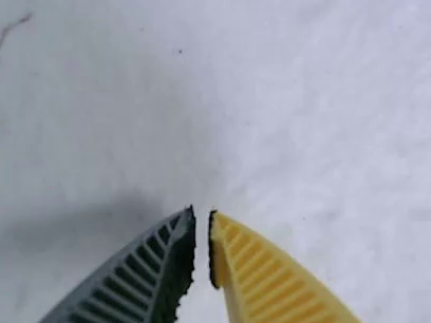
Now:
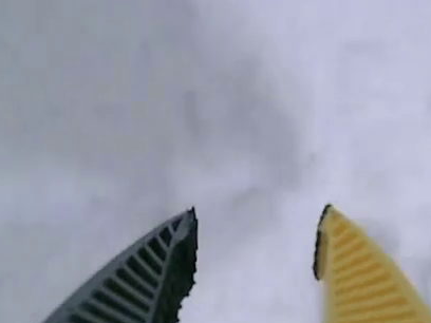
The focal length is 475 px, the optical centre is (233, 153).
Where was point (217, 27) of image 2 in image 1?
[303, 170]
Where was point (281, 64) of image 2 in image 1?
[357, 211]
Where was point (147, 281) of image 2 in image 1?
on the gripper
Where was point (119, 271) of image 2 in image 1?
on the gripper
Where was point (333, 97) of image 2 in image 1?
[402, 247]
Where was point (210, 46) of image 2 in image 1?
[296, 186]
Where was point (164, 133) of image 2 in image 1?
hidden
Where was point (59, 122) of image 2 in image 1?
hidden
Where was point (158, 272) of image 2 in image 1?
on the gripper
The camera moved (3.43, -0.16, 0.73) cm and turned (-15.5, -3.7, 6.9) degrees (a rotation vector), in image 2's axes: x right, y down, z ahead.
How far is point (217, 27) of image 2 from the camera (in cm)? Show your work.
In image 1: (303, 170)
Lens distortion: small
Corrected for the turn = (303, 170) rotated by (15.5, 3.7, -6.9) degrees = (331, 28)
Disparity in x = 331 - 217 = 114 px
Pixels from centre = 331 - 233 = 98 px
Depth = (focal length · move right - pixels from centre · move ahead) / disparity = (475 · 3.43 - 98 · 0.73) / 114 = (1629.25 - 71.54) / 114 = 1557.71 / 114 = 13.7 cm
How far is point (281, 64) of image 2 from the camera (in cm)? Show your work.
In image 1: (357, 211)
Lens distortion: small
Corrected for the turn = (357, 211) rotated by (15.5, 3.7, -6.9) degrees = (390, 64)
Disparity in x = 390 - 281 = 109 px
Pixels from centre = 390 - 233 = 157 px
Depth = (focal length · move right - pixels from centre · move ahead) / disparity = (475 · 3.43 - 157 · 0.73) / 109 = (1629.25 - 114.61) / 109 = 1514.64 / 109 = 13.9 cm
